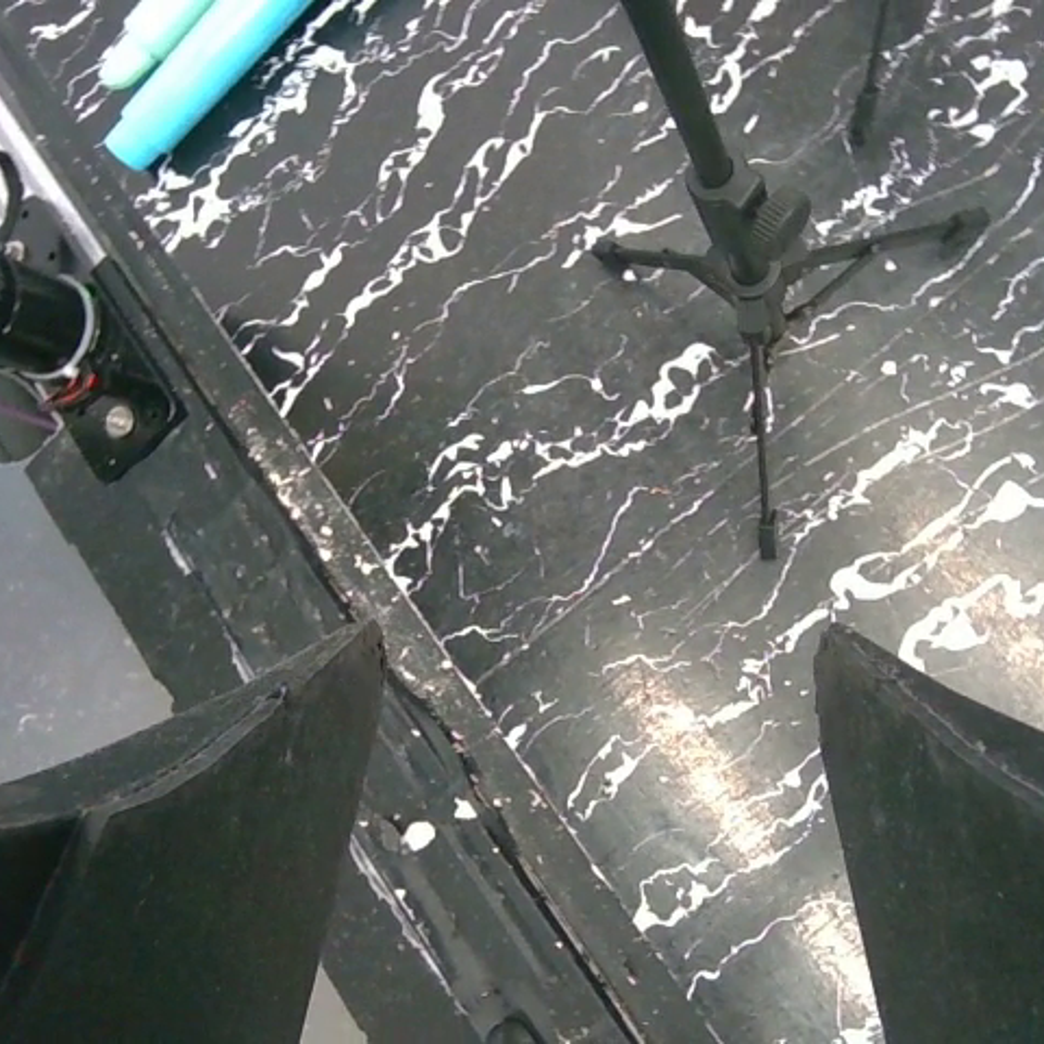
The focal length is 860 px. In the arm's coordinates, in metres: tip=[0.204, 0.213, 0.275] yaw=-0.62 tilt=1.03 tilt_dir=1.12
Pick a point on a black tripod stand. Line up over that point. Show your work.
Black tripod stand: pixel (744, 233)
Where the gripper would land: (755, 648)
Error right in the picture ≈ 0.014 m
Error up in the picture ≈ 0.137 m
Picture right, in the arm's axes = (cos(yaw), sin(yaw)) = (cos(-0.62), sin(-0.62)) = (0.814, -0.581)
Picture up, in the arm's axes = (-sin(yaw), cos(yaw)) = (0.581, 0.814)
Move = error right × picture right + error up × picture up = 0.014 × (0.814, -0.581) + 0.137 × (0.581, 0.814) = (0.091, 0.103) m
Target = tip + move = (0.204, 0.213) + (0.091, 0.103) = (0.295, 0.316) m
Distance to move = √(0.091² + 0.103²) = 0.137 m
Already lined up (within 0.02 m)? 0.137 ≥ 0.02, so no
